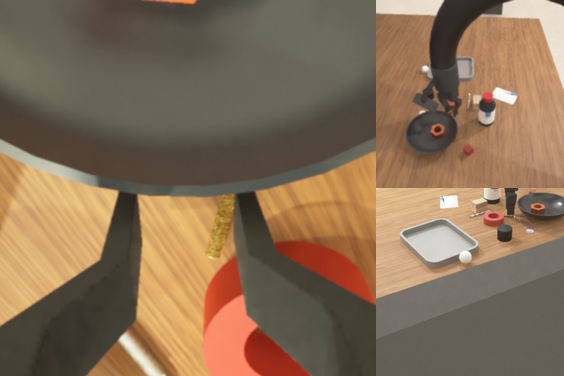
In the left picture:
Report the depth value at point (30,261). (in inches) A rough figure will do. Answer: around 7 inches
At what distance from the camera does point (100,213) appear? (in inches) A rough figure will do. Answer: around 6 inches
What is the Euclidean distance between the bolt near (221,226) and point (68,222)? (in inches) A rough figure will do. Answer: around 2 inches
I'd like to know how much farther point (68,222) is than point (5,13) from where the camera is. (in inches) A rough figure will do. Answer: around 2 inches
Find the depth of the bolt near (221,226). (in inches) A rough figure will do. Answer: around 6 inches
